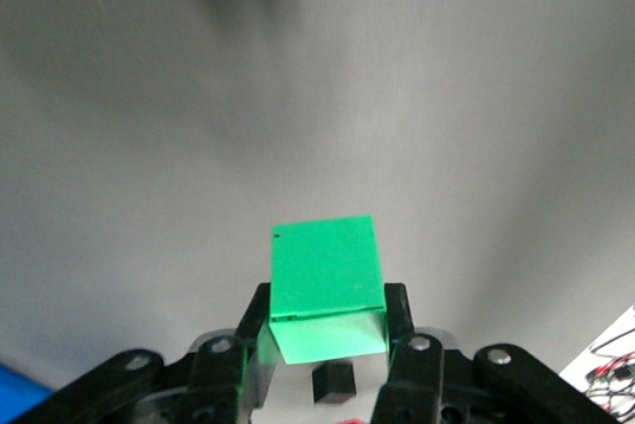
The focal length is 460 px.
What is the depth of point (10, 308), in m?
0.326
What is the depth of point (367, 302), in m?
0.133
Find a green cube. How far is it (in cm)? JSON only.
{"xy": [325, 286], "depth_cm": 13.6}
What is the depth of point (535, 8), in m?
0.209
